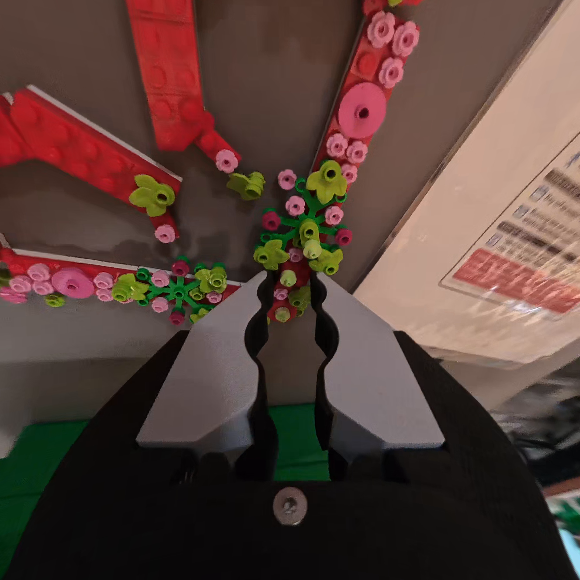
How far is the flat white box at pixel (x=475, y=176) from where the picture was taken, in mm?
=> 131 millimetres.
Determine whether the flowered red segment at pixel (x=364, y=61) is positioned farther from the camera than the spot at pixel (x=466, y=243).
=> no
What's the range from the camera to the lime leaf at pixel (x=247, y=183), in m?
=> Around 0.114 metres.
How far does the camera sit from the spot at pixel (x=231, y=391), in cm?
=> About 7.5 centimetres.
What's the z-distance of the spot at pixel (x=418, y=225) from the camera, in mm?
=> It's about 144 millimetres away.
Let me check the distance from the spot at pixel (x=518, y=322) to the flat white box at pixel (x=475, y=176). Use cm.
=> Just about 14.0 centimetres.
